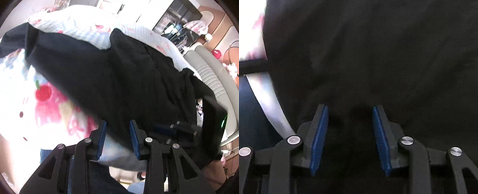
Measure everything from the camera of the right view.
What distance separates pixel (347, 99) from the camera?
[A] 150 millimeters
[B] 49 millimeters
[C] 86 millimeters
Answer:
A
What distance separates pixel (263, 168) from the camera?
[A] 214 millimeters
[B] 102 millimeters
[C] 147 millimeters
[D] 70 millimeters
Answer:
D
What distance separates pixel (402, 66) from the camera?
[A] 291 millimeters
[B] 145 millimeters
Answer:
B
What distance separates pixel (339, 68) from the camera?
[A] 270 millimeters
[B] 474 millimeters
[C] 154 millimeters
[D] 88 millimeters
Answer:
C
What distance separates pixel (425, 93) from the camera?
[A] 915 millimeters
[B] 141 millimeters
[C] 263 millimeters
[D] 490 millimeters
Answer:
B
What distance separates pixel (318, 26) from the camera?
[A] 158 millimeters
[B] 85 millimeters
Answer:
A
